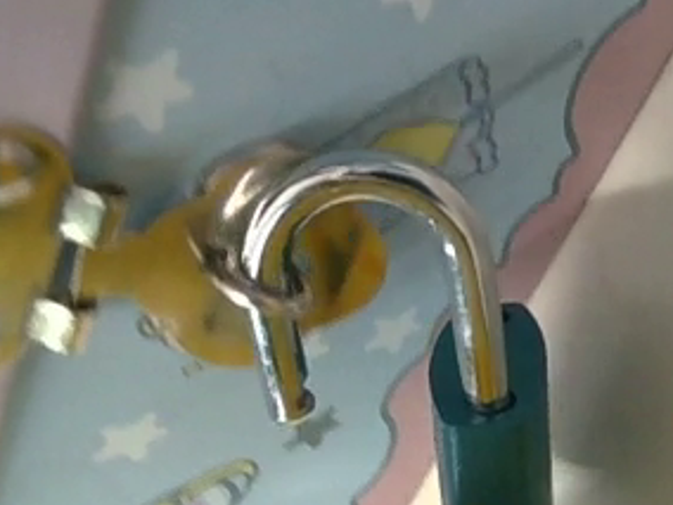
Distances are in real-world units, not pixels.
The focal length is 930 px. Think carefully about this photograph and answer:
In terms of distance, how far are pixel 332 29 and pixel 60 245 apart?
2.7 centimetres

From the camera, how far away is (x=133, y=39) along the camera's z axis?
0.223ft

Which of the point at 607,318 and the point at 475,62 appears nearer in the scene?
the point at 475,62

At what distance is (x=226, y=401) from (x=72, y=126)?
3.8cm

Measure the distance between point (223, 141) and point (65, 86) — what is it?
13mm

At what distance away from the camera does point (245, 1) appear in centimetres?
7.0

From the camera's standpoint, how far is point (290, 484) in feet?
0.374

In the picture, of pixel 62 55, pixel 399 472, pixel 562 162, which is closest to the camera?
pixel 62 55

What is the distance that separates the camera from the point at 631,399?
99 mm

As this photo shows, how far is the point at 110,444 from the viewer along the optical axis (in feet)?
0.314

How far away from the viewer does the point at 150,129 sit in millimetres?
73

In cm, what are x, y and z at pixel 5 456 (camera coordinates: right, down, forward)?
(-3.0, 1.9, 9.1)

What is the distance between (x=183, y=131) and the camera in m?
0.074

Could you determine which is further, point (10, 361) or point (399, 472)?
point (399, 472)

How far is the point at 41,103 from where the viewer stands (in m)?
0.068

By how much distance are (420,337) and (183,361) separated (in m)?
0.027

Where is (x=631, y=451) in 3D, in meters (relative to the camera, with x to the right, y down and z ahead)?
(0.033, 0.022, 0.099)

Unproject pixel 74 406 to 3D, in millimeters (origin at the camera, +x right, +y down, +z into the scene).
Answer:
(-24, 14, 90)

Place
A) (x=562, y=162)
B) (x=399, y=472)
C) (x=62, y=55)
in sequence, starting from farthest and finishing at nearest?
(x=399, y=472) → (x=562, y=162) → (x=62, y=55)

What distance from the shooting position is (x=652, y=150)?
0.319 feet

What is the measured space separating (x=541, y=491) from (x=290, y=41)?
0.157 feet

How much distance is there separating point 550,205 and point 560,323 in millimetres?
16
